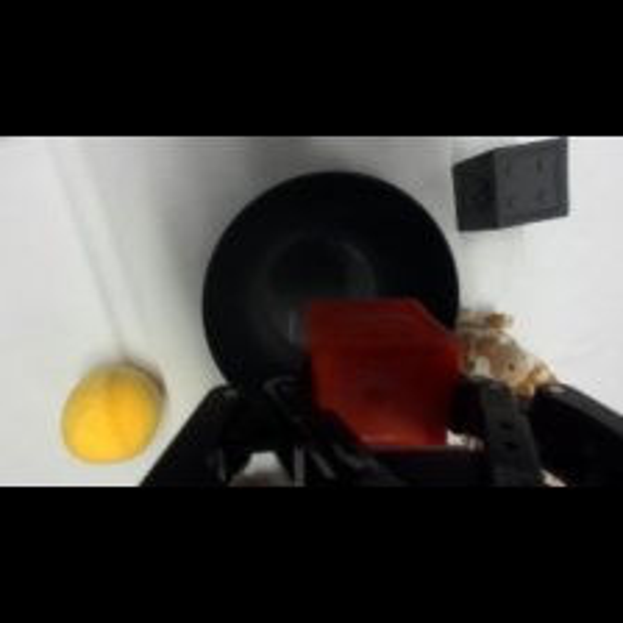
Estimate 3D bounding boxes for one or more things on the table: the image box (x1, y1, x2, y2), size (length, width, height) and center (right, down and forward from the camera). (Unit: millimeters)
1. yellow ball: [61, 367, 161, 464]; [63, 56, 56]; [-144, 73, 256] mm
2. black block: [453, 139, 570, 231]; [59, 55, 55]; [151, -94, 264] mm

